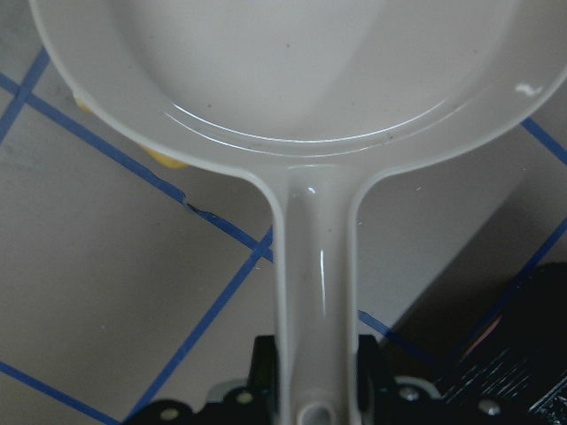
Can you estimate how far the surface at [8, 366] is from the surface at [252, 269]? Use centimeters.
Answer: 25.3 centimeters
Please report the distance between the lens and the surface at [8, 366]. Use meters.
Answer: 0.393 meters
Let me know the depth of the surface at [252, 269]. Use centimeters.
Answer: 39.0 centimeters
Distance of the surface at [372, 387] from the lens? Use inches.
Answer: 4.8 inches
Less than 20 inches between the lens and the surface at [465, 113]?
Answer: yes
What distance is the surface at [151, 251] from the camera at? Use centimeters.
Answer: 37.7 centimeters
